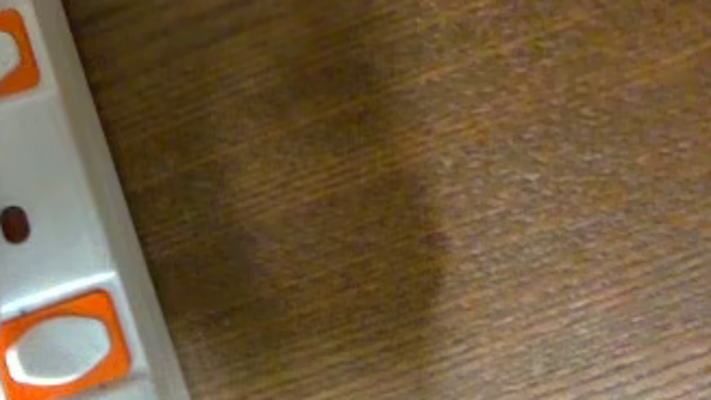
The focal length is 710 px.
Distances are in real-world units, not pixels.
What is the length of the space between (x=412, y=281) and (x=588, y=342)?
0.036 metres

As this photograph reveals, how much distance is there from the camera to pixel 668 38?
14.6 cm

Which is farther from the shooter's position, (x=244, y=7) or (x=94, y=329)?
(x=244, y=7)

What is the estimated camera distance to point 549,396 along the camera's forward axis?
14.4 cm

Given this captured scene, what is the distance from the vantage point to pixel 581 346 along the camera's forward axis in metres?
0.145

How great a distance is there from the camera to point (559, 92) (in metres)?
0.146

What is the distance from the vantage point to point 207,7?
0.480ft

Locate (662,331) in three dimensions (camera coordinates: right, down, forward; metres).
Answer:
(0.059, 0.025, 0.145)

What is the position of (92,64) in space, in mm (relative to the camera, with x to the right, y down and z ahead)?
(-57, -29, 146)

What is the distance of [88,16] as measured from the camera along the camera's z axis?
0.480 feet

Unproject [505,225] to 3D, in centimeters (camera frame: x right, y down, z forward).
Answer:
(2.9, 0.5, 14.5)

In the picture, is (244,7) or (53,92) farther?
(244,7)

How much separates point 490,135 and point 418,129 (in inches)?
0.56

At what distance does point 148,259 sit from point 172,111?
0.032 metres

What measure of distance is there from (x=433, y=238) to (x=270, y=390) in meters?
0.045

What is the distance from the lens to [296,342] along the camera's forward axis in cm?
14.4

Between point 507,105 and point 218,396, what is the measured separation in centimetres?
8.3

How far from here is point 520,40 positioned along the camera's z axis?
146 millimetres

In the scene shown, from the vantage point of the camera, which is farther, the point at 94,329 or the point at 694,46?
the point at 694,46

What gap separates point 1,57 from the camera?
4.80 inches

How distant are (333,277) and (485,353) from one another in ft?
0.110
